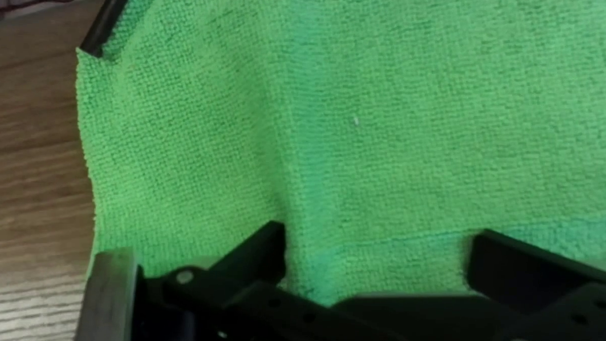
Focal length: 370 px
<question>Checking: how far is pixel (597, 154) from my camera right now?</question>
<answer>about 125 millimetres</answer>
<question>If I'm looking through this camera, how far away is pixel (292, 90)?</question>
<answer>about 136 millimetres</answer>
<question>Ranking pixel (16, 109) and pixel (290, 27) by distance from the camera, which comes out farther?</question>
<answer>pixel (16, 109)</answer>
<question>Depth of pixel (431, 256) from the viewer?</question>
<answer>about 133 millimetres</answer>
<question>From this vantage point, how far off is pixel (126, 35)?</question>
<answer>about 151 millimetres</answer>
